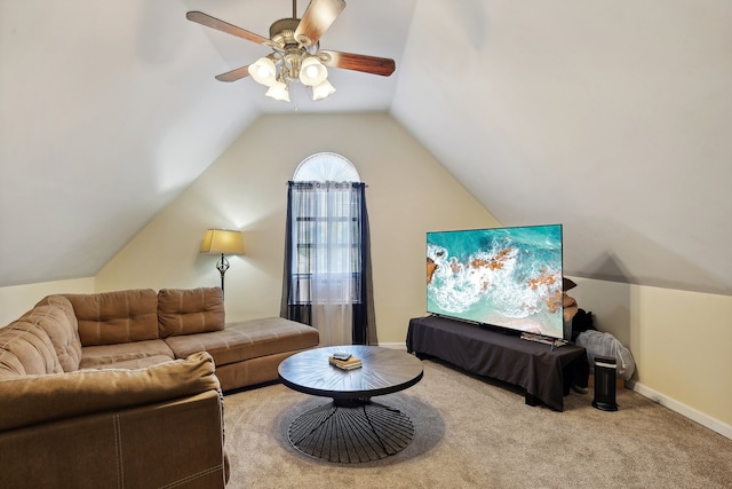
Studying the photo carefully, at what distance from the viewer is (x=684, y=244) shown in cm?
246

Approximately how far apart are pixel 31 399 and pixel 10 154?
1.70 meters

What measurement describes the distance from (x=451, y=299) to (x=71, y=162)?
138 inches

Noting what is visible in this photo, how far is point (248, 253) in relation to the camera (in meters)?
4.57

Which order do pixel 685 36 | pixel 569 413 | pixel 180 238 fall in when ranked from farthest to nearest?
1. pixel 180 238
2. pixel 569 413
3. pixel 685 36

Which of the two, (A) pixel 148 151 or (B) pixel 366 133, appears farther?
(B) pixel 366 133

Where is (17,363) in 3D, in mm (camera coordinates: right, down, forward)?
(-1382, 472, 1474)

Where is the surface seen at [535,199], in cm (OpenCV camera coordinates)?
(164, -43, 357)

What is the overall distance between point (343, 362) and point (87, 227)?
2631 millimetres

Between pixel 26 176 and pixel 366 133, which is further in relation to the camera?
pixel 366 133

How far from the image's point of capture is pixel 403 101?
412 centimetres

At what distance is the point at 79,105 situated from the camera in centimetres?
227

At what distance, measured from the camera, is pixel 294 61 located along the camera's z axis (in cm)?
215

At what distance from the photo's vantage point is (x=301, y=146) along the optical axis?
15.4 ft

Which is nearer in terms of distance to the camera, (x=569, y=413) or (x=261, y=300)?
(x=569, y=413)

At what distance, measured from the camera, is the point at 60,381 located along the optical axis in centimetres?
116

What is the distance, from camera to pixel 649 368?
10.1 feet

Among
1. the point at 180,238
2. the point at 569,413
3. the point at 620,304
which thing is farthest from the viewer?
the point at 180,238

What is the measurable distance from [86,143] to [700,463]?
4341 mm

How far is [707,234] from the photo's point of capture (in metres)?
2.26

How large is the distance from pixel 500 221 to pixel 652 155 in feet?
8.35

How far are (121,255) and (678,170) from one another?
17.0ft

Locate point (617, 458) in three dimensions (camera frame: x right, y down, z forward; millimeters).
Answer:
(1492, 1271, 2207)
